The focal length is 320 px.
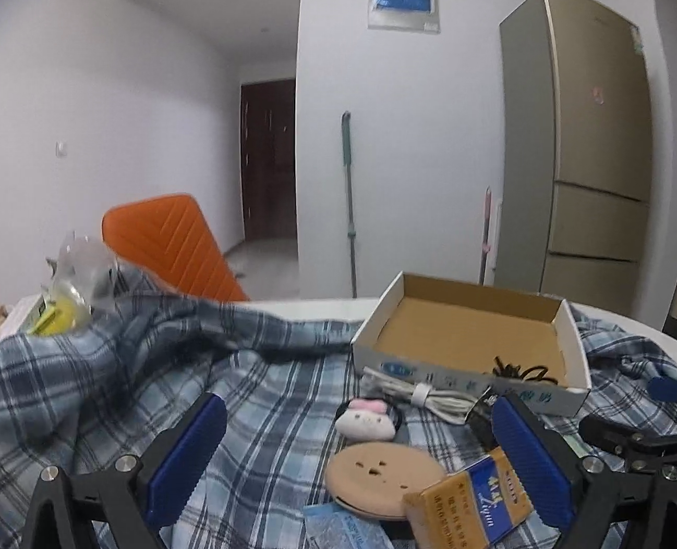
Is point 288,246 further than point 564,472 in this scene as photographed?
Yes

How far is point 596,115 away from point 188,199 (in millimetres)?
1390

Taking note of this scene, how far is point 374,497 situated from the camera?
0.148 metres

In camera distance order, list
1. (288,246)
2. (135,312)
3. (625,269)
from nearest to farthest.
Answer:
1. (135,312)
2. (625,269)
3. (288,246)

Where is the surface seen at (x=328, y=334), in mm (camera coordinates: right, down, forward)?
(-12, 67, 356)

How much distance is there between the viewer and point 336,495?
153 mm

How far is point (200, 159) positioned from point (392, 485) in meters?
3.358

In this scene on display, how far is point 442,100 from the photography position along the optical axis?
123.7 cm

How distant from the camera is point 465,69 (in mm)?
1173

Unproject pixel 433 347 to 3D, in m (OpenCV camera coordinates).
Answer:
(0.109, 0.084, 0.353)

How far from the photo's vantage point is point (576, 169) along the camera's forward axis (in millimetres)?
818

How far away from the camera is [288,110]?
12.094 ft

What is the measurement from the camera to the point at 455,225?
1.410 meters

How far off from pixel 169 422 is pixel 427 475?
8.22 inches

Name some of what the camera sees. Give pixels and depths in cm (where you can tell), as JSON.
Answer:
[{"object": "blue plaid shirt", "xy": [266, 421], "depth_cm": 25.8}, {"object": "pink-and-white plush hair tie", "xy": [365, 418]}, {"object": "bundled white cable", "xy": [422, 395]}, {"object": "fridge", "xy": [594, 160], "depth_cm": 79.2}, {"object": "orange chair", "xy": [172, 249], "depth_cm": 83.1}, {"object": "yellow-blue box", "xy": [469, 509], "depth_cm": 12.7}]

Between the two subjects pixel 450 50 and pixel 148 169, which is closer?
pixel 450 50

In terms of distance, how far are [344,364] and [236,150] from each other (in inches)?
161.48

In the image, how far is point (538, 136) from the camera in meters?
0.936
